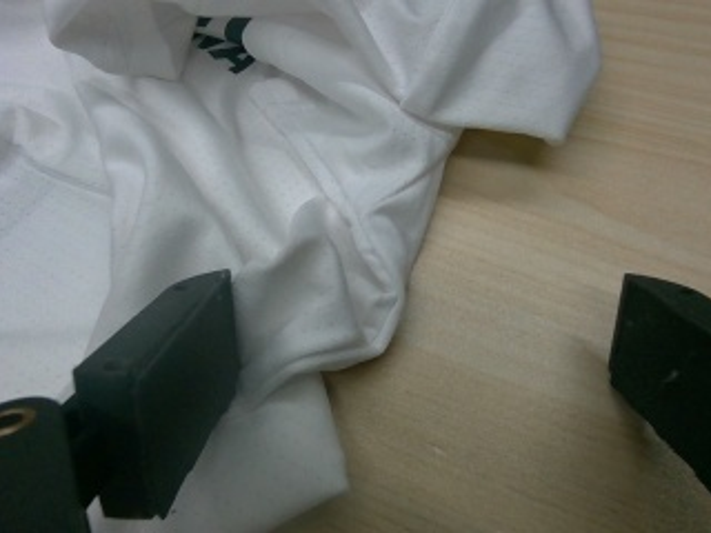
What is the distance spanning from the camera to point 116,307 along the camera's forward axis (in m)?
0.097

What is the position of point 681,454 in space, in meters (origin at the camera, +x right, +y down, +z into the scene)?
(0.051, 0.029, 0.072)

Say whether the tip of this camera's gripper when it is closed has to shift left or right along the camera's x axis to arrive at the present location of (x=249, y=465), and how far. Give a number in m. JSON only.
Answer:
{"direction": "left", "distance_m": 0.034}

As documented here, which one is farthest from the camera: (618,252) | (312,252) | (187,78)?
(187,78)

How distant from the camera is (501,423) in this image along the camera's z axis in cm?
10.2

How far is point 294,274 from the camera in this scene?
97mm

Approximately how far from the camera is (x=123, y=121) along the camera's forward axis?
0.126 m

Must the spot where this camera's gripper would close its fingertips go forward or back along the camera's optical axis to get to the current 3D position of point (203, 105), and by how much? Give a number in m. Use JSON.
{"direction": "forward", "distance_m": 0.022}

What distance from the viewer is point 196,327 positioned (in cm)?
7.8

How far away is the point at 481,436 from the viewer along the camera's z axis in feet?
0.333

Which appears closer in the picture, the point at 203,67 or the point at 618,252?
the point at 618,252

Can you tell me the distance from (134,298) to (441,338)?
0.066 meters

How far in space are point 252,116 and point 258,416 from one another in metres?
0.080

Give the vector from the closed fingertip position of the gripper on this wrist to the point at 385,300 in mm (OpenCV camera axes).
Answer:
(-9, -2, -15)

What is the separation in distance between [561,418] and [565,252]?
42 millimetres

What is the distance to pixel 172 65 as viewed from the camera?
0.431ft

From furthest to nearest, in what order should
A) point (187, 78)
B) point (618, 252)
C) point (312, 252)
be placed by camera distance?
point (187, 78), point (618, 252), point (312, 252)

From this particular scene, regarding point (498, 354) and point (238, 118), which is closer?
point (498, 354)

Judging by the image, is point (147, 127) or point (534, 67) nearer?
point (534, 67)

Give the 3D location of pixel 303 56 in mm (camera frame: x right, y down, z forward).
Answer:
(-13, -52, 120)

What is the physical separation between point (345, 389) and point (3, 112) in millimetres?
138

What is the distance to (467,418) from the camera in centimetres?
10.3

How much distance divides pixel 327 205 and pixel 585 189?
0.073 m

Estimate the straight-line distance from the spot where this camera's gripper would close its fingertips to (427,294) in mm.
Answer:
6

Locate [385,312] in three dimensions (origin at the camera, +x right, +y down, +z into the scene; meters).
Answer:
(0.006, 0.009, 0.097)

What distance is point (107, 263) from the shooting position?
11.8 centimetres
